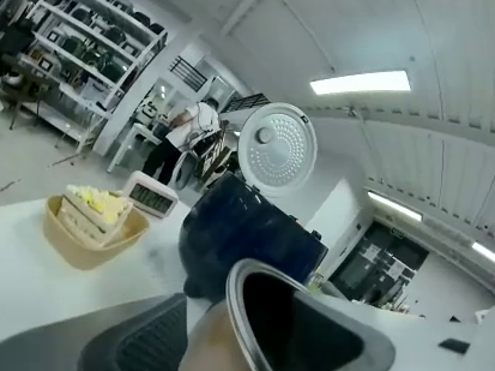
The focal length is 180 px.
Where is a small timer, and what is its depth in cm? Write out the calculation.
Position in the image: (150, 192)
Endpoints: (126, 181), (172, 210)
Size in the image = sqrt((172 - 126)^2 + (210 - 181)^2) = 54 px
Actual size: about 13.9 cm
Distance from the camera = focal length * actual size / size in the image = 180 * 13.9 / 54 = 46.3 cm
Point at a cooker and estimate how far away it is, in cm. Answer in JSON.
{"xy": [242, 233], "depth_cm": 26.9}
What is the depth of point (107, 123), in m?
2.290
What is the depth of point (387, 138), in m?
2.203
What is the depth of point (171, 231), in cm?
46.6
